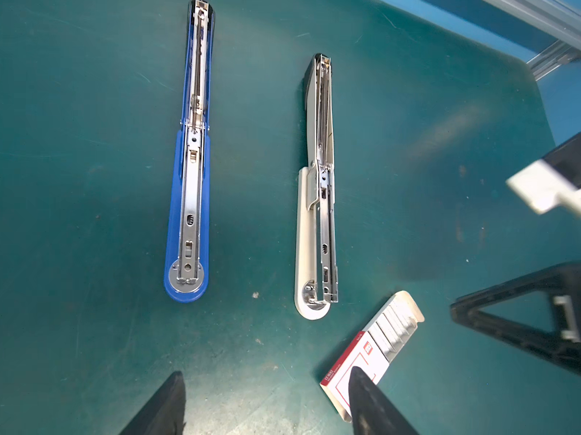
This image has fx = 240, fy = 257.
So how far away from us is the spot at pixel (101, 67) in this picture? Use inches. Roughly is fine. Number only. 9
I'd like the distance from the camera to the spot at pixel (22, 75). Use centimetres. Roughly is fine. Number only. 19
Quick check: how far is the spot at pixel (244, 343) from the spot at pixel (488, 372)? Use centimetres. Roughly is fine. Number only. 31
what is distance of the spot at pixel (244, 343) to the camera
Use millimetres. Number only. 206
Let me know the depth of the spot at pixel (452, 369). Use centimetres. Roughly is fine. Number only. 29
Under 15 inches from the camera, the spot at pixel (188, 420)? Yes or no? yes
